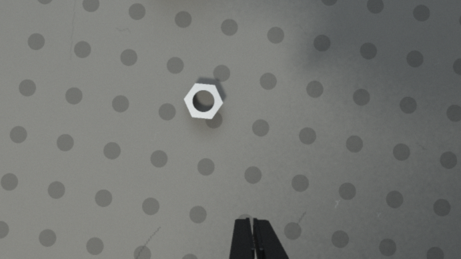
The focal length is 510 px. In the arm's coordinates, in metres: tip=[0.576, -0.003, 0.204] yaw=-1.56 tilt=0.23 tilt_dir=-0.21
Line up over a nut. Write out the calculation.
Nut: at (207, 89)
Where the gripper would land: (218, 178)
Offset right in the picture ≈ -0.006 m
Offset up in the picture ≈ 0.042 m
Picture right, in the arm's axes = (cos(yaw), sin(yaw)) = (cos(-1.56), sin(-1.56)) = (0.011, -1.000)
Picture up, in the arm's axes = (-sin(yaw), cos(yaw)) = (1.000, 0.011)
Move = offset right · picture right + offset up · picture up = -0.006 · (0.011, -1.000) + 0.042 · (1.000, 0.011) = (0.042, 0.006) m
Target = tip + move = (0.576, -0.003) + (0.042, 0.006) = (0.618, 0.003) m
Distance to move = √(0.042² + 0.006²) = 0.042 m
Lined up to begin with (within 0.02 m)? 0.042 ≥ 0.02, so no
